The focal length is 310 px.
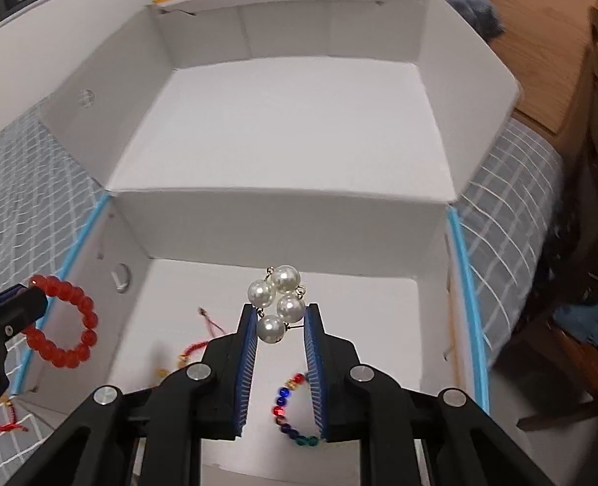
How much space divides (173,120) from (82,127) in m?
0.108

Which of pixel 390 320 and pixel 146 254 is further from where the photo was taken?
pixel 146 254

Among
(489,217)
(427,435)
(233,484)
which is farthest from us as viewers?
(489,217)

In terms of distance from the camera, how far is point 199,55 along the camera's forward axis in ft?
1.127

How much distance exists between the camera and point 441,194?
233 mm

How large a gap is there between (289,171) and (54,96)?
229 mm

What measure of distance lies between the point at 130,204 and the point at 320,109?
0.714 ft

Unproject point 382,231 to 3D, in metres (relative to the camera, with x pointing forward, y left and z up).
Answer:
(0.269, -0.076, 0.010)

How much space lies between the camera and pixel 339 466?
0.212 meters

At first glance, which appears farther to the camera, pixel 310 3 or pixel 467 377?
pixel 310 3

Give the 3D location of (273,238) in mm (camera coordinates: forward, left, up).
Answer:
(296, 25, 4)

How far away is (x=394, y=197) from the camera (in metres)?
0.237

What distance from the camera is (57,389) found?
18.5cm

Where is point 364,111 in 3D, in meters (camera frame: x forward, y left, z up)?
(0.285, -0.068, 0.134)

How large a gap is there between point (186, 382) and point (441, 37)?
34.1 centimetres

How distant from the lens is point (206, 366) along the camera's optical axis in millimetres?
78

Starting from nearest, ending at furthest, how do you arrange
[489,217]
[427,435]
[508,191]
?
1. [427,435]
2. [489,217]
3. [508,191]

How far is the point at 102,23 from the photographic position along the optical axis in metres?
0.707

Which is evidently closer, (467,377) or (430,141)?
(467,377)

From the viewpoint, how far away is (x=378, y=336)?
0.946 feet

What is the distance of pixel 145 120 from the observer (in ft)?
1.021

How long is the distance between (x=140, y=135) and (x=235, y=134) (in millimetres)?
121

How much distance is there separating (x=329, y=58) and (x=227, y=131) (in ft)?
0.573
